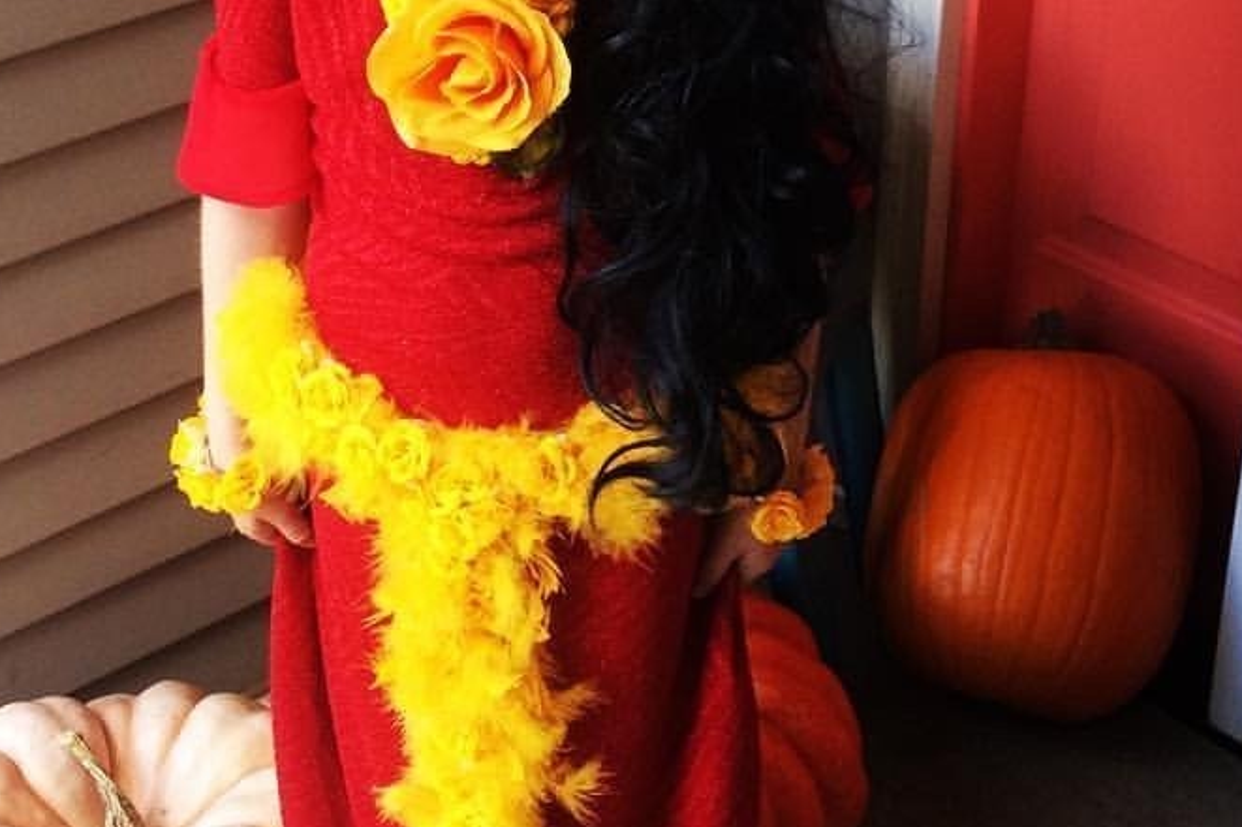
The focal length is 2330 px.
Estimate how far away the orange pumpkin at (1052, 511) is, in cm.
184.3
